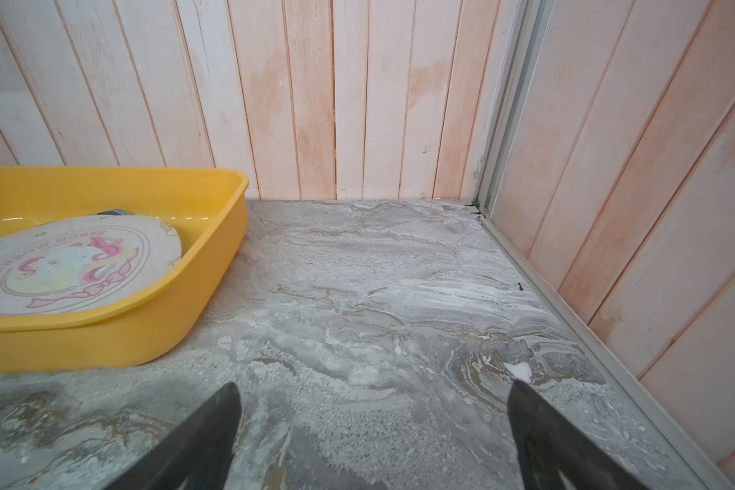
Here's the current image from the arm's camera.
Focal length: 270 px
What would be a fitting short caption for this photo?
Yellow tray on a marbled grey surface
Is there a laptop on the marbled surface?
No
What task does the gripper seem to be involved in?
Possibly picking items from or placing them in a bin
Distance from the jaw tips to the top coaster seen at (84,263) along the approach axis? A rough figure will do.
18 cm
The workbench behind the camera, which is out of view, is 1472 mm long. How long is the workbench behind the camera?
1472 mm
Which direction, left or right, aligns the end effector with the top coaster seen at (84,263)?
Left
